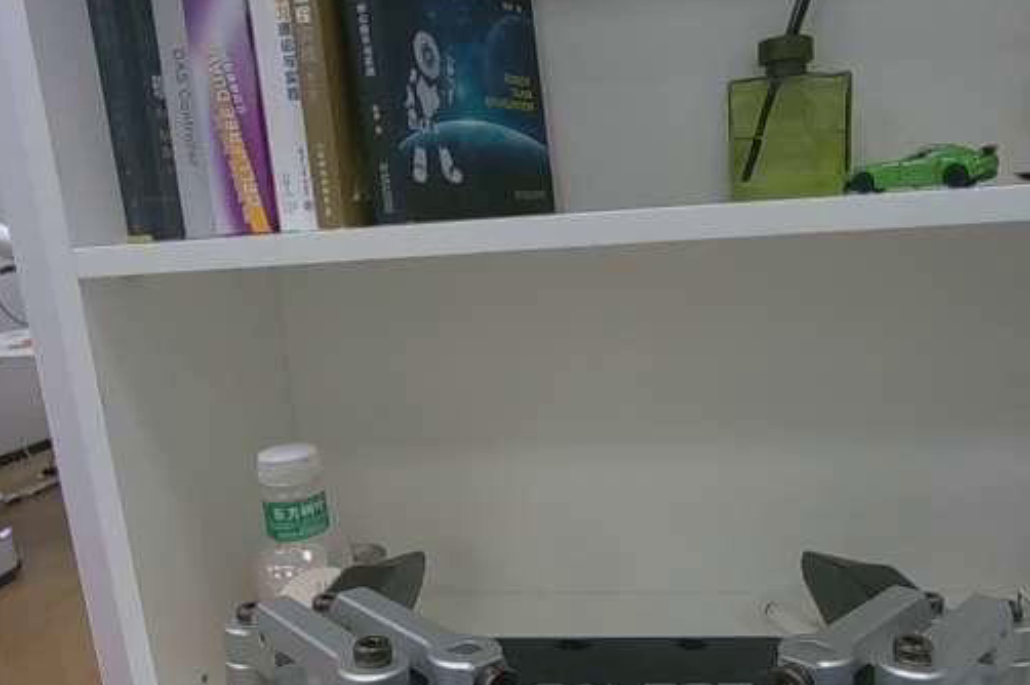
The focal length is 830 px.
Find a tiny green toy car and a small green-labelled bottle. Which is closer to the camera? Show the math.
Tiny green toy car: at (951, 165), depth: about 44.4 cm
Small green-labelled bottle: at (790, 113), depth: about 61.7 cm
Comparison: 44.4 < 61.7
Closer: tiny green toy car
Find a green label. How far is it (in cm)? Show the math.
Pixel: (290, 519)
Opposite edges: (264, 525), (327, 514)
Size in the image = sqrt((327 - 264)^2 + (525 - 514)^2) = 64 px
True size: about 4.0 cm
Depth = focal length * true size / size in the image = 830 * 4.0 / 64 = 51.9 cm
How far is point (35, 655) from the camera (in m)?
2.176
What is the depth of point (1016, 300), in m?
0.664
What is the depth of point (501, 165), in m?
0.599
